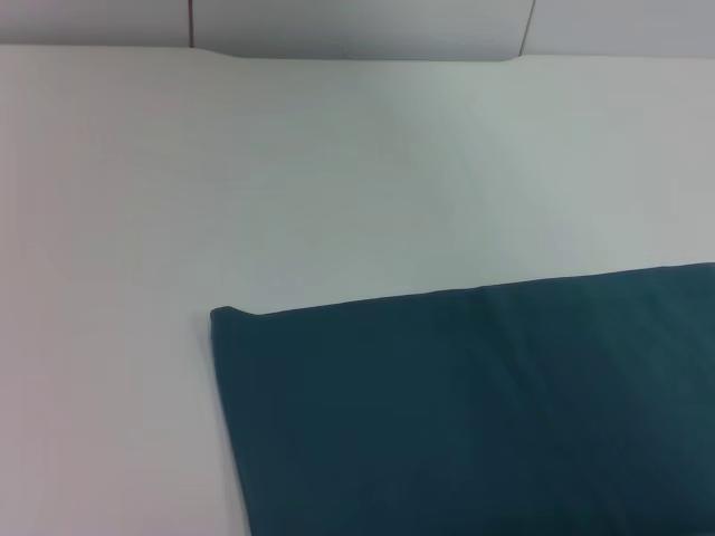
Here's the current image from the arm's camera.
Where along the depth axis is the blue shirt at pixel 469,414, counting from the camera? 38 cm.
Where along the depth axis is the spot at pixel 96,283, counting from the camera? 43 cm.
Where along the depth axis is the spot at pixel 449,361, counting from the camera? 41 cm.
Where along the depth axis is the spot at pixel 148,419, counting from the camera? 36 cm.
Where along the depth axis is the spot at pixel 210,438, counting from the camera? 35 cm.
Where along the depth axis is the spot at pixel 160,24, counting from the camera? 70 cm.
